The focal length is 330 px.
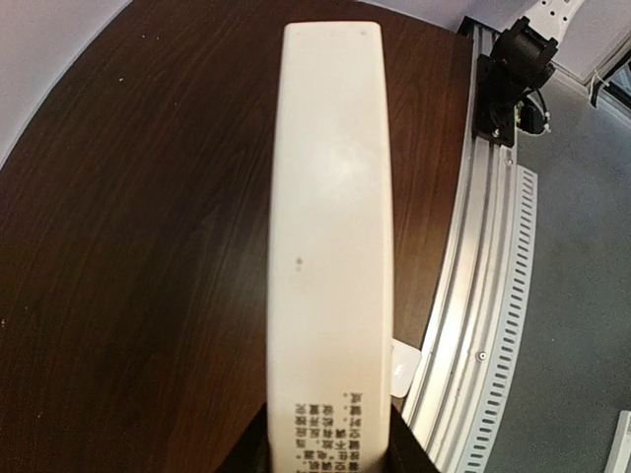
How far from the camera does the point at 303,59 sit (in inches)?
3.13

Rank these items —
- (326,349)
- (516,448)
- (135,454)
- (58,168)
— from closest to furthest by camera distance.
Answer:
1. (326,349)
2. (135,454)
3. (516,448)
4. (58,168)

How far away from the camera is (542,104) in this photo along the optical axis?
1.512 ft

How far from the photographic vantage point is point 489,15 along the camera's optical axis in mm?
499

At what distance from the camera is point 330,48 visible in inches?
3.14

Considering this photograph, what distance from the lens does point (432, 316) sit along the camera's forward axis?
353 mm

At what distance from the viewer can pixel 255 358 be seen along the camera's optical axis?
0.33 metres

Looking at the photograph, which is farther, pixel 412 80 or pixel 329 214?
pixel 412 80

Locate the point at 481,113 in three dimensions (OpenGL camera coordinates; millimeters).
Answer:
(235, 199, -433)

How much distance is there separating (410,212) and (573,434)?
384 millimetres

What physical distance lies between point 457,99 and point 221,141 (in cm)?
35.4

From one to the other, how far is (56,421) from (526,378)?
58.7cm

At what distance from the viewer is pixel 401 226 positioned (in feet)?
1.25

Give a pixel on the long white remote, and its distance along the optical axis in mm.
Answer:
[330, 247], 72 mm

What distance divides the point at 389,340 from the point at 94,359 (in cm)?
38.9

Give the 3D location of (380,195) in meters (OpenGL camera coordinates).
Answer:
(0.012, 0.011, -0.073)

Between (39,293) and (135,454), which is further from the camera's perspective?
(39,293)

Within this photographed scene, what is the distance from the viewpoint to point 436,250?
376mm
